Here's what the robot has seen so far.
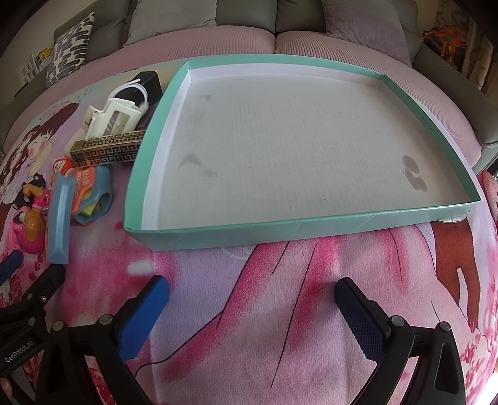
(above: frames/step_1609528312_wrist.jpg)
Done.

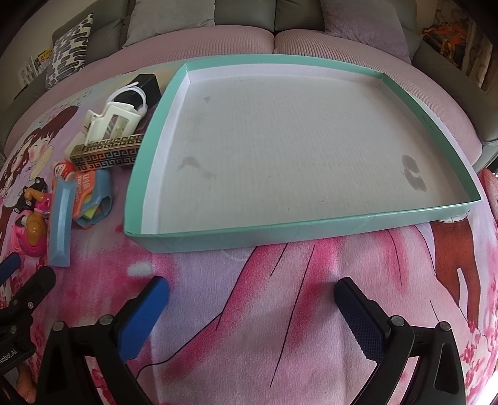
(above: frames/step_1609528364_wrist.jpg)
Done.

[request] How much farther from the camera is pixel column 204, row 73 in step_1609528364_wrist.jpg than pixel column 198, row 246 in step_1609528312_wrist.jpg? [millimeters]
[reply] 112
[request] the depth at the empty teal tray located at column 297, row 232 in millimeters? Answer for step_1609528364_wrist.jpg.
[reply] 97
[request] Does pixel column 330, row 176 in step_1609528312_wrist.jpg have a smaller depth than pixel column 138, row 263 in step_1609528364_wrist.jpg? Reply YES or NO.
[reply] NO
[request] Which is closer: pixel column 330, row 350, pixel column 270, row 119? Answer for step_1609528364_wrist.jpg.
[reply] pixel column 330, row 350
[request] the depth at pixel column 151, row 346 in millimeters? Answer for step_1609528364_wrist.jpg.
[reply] 81
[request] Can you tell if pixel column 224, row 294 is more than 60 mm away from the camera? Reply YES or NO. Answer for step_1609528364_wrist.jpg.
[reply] YES
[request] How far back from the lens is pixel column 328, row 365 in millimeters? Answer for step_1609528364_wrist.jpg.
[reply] 75
